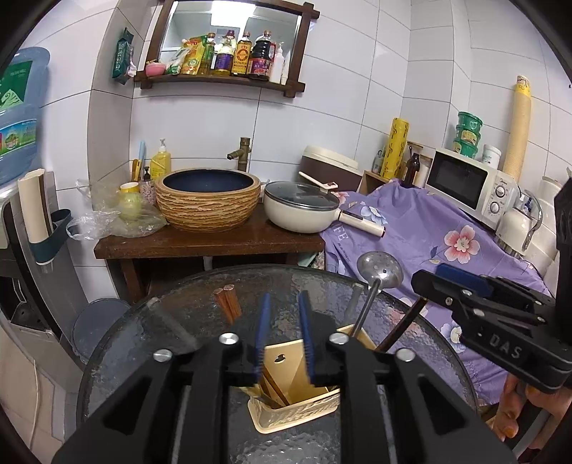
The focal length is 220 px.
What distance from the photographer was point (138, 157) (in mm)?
760

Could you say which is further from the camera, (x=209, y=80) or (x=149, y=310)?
(x=209, y=80)

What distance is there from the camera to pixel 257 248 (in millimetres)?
698

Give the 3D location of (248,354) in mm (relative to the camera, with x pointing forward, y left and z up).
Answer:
(74, 14, -43)

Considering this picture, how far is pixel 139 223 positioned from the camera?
60.2cm

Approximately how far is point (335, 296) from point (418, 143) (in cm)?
103.0

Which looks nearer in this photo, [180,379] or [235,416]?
[180,379]

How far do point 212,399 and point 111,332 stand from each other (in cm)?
42.9

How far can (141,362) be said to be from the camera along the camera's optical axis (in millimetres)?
277

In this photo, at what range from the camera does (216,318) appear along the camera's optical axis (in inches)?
16.17

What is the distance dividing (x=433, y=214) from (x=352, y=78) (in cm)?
83.6

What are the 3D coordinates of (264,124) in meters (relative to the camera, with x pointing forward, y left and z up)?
(0.939, 0.102, 0.555)

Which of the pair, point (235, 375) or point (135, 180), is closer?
point (235, 375)

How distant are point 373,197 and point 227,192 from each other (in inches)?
30.57

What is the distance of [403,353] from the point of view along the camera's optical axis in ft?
0.209

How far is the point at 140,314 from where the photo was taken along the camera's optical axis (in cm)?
36.5

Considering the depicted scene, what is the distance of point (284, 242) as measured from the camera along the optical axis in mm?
732
